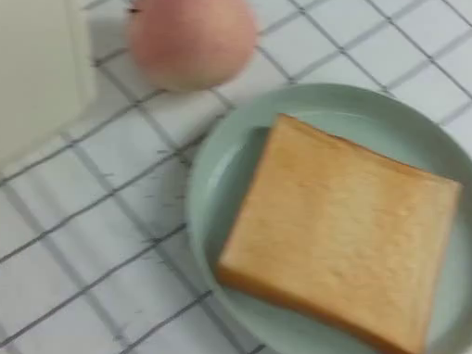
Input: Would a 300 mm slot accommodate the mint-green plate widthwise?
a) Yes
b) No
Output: a
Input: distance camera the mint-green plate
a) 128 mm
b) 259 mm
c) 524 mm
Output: c
